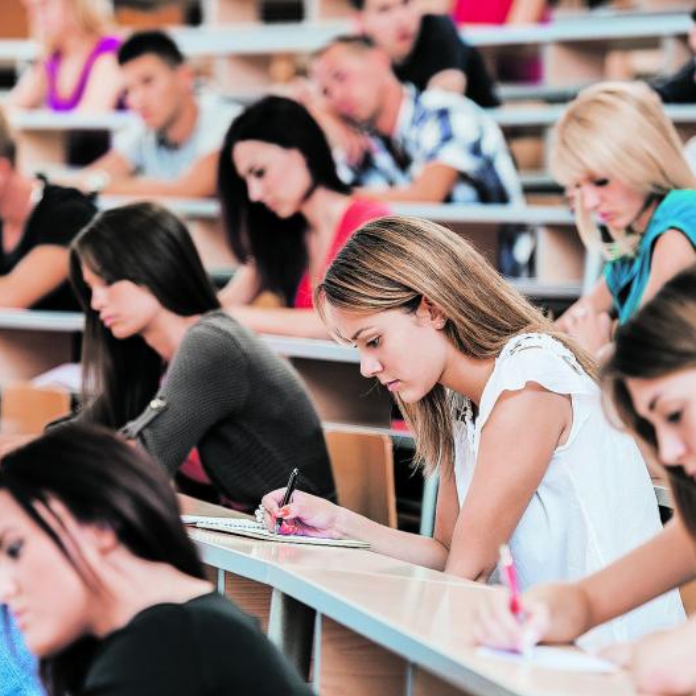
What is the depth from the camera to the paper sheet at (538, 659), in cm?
316.7
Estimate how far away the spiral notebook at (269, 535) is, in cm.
498.2
